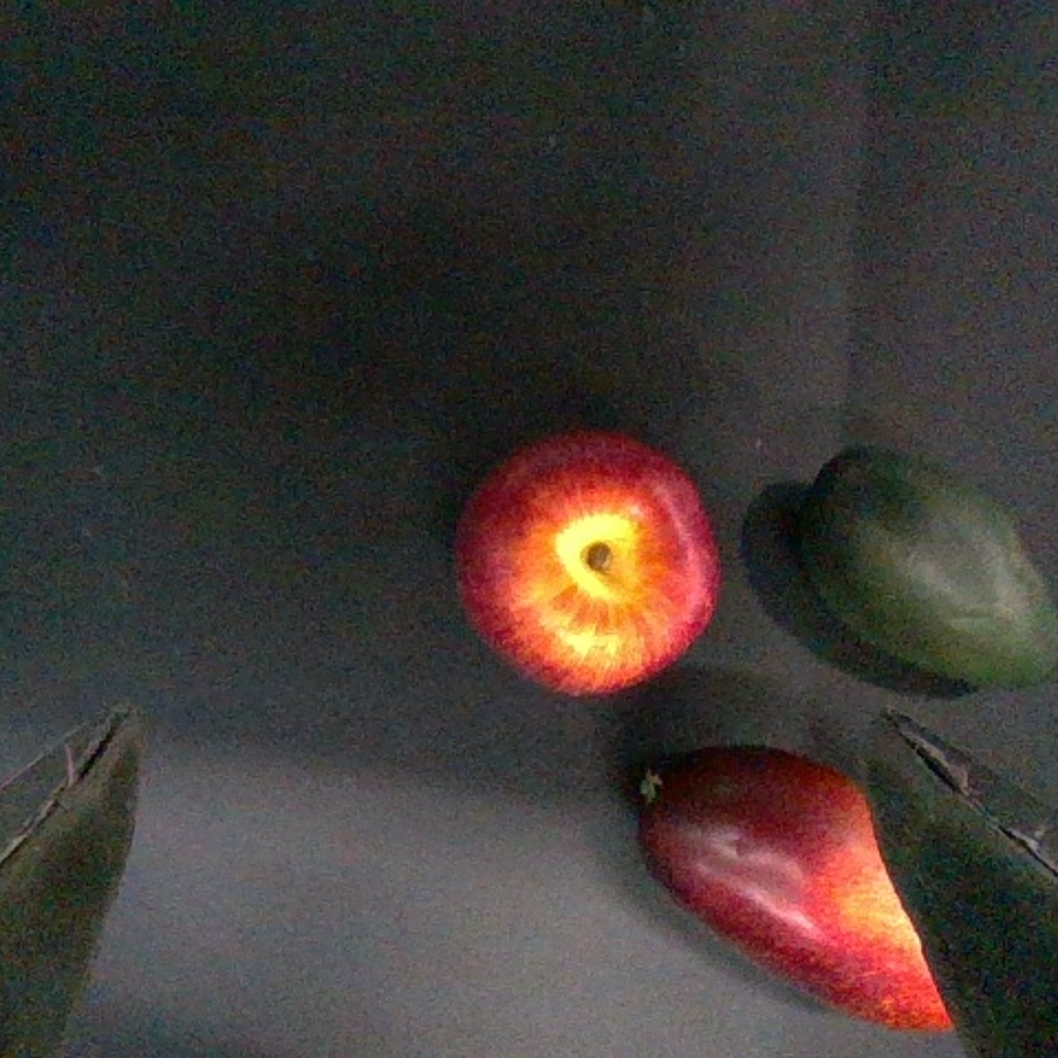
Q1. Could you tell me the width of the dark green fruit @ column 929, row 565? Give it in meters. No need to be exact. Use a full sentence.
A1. The dark green fruit @ column 929, row 565 has a width of 0.06m.

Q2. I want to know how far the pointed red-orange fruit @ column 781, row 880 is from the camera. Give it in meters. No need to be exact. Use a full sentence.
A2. The camera is separated from the pointed red-orange fruit @ column 781, row 880 by 0.25m.

